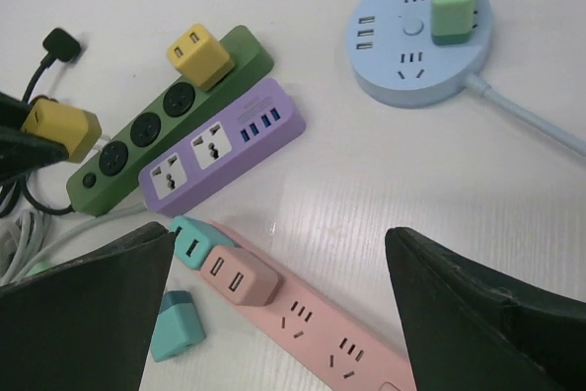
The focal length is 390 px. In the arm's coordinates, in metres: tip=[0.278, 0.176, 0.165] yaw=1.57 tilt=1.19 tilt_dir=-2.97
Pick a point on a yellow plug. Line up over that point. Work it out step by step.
Yellow plug: at (198, 55)
Spot straight below the gripper: (366, 266)
Offset right in the image: about -0.113 m
Offset up in the image: about 0.167 m
Image right, in the arm's axes = (cos(yaw), sin(yaw)) = (cos(1.57), sin(1.57)) = (0.001, 1.000)
Image up, in the arm's axes = (-sin(yaw), cos(yaw)) = (-1.000, 0.001)
Move = offset right * image right + offset up * image up = -0.113 * (0.001, 1.000) + 0.167 * (-1.000, 0.001) = (-0.167, -0.113) m
New position = tip + move = (0.278, 0.176) + (-0.167, -0.113) = (0.111, 0.063) m
Length of the move = sqrt((-0.167)^2 + (-0.113)^2) = 0.202 m
Lined up before moving (within 0.02 m)? 0.202 >= 0.02, so no
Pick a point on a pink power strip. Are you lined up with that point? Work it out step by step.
Pink power strip: at (356, 363)
Spot straight below the gripper: (366, 266)
Offset right in the image: about -0.004 m
Offset up in the image: about -0.064 m
Image right, in the arm's axes = (cos(yaw), sin(yaw)) = (cos(1.57), sin(1.57)) = (0.001, 1.000)
Image up, in the arm's axes = (-sin(yaw), cos(yaw)) = (-1.000, 0.001)
Move = offset right * image right + offset up * image up = -0.004 * (0.001, 1.000) + (-0.064) * (-1.000, 0.001) = (0.064, -0.004) m
New position = tip + move = (0.278, 0.176) + (0.064, -0.004) = (0.342, 0.172) m
Length of the move = sqrt(0.064^2 + (-0.004)^2) = 0.064 m
Lined up (within 0.02 m)? 0.064 >= 0.02, so no
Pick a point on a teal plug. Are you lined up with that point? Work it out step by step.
Teal plug: at (198, 237)
Spot straight below the gripper: (366, 266)
Offset right in the image: about -0.099 m
Offset up in the image: about 0.017 m
Image right, in the arm's axes = (cos(yaw), sin(yaw)) = (cos(1.57), sin(1.57)) = (0.001, 1.000)
Image up, in the arm's axes = (-sin(yaw), cos(yaw)) = (-1.000, 0.001)
Move = offset right * image right + offset up * image up = -0.099 * (0.001, 1.000) + 0.017 * (-1.000, 0.001) = (-0.017, -0.099) m
New position = tip + move = (0.278, 0.176) + (-0.017, -0.099) = (0.261, 0.077) m
Length of the move = sqrt((-0.017)^2 + (-0.099)^2) = 0.100 m
Lined up (within 0.02 m)? 0.100 >= 0.02, so no
